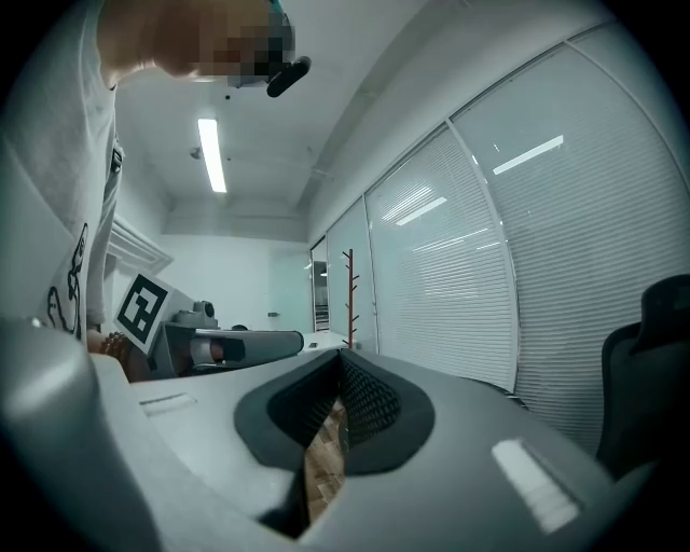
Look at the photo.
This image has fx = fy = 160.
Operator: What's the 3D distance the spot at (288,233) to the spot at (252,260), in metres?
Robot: 1.051 metres
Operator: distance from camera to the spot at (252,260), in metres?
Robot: 3.248 metres
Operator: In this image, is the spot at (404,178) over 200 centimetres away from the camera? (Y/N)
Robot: N
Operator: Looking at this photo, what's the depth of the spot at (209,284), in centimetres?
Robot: 274.1 centimetres
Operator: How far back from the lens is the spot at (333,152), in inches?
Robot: 96.6 inches
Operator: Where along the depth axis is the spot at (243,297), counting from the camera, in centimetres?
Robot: 302.4 centimetres
